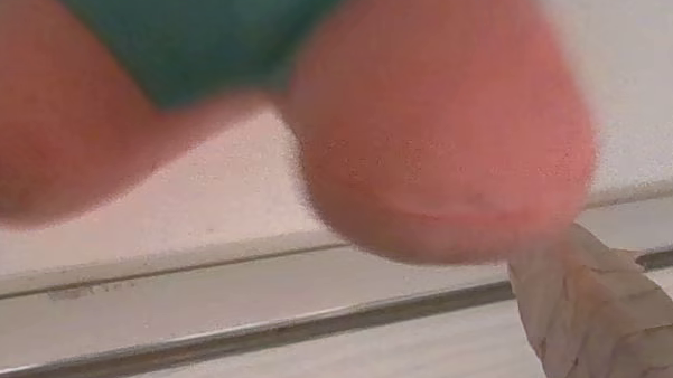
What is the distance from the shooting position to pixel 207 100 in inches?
5.47

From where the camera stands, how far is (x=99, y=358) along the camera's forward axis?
0.212 m

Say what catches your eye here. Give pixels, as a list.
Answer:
- pink plush toy (254, 37)

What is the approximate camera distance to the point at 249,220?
0.779ft

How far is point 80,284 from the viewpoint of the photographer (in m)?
0.211

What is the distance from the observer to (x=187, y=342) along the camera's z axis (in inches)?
8.84

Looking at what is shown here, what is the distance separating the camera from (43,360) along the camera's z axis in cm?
20.4

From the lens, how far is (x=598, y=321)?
0.113m

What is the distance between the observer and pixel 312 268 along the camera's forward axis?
0.817ft

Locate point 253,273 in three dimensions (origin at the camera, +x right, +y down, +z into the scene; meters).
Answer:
(-0.028, 0.028, 0.240)

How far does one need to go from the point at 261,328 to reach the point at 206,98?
0.112m

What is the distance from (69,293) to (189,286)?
1.52 inches

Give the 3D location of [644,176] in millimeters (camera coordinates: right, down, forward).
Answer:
(119, -4, 321)
